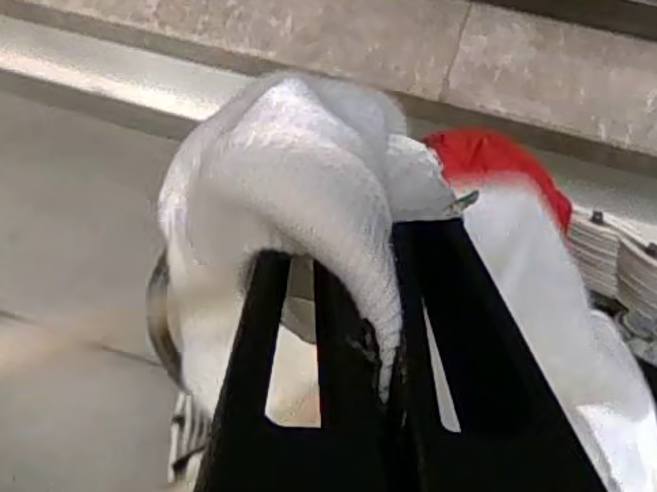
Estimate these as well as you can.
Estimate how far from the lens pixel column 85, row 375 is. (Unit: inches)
35.1 inches

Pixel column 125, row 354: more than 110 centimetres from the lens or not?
no

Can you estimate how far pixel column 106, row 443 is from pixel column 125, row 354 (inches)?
3.5 inches

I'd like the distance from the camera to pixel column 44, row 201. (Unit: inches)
37.4 inches

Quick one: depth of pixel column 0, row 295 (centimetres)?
92.3 centimetres

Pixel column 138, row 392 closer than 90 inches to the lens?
yes

